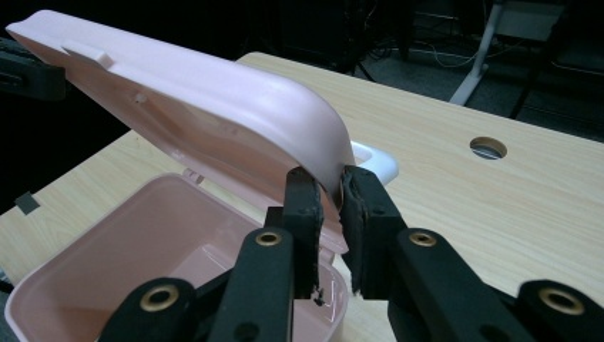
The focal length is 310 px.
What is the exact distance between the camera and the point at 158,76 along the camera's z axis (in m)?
0.116

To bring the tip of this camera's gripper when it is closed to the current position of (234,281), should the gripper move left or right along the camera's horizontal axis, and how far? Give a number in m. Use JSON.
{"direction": "left", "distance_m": 0.021}

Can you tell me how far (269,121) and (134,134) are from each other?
0.558 meters

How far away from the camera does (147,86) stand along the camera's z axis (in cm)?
11.6

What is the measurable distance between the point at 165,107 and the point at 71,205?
0.373 metres

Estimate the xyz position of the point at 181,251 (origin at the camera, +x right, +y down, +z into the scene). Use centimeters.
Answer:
(-14.0, 9.5, 36.1)

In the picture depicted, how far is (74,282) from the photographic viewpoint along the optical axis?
10.46 inches

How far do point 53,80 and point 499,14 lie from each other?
1.702 meters

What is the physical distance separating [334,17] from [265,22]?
34.5cm

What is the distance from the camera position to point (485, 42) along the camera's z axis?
146.2cm

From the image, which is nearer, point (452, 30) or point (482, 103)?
point (482, 103)

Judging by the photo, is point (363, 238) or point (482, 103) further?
point (482, 103)

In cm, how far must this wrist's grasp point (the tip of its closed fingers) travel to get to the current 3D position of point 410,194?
32.9

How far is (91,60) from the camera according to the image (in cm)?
13.2

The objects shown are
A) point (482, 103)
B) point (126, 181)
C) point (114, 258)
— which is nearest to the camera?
point (114, 258)

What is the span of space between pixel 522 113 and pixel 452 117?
1.205 meters

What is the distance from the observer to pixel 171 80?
111 mm

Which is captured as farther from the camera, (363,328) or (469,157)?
(469,157)

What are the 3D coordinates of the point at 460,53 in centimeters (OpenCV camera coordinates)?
(94.4, -69.4, 182.3)

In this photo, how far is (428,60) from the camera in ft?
5.950

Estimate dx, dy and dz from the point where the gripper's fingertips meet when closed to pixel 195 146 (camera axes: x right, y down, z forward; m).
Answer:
(-0.086, -0.024, 0.114)

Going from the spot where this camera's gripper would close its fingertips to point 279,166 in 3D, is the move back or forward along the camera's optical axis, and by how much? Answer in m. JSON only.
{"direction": "forward", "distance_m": 0.064}

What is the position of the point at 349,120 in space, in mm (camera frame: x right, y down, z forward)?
(82, -85, 528)

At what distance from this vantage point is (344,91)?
0.587m

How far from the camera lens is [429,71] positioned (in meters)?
1.736

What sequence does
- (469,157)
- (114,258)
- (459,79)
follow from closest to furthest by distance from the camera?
(114,258), (469,157), (459,79)

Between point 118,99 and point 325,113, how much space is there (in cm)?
17.5
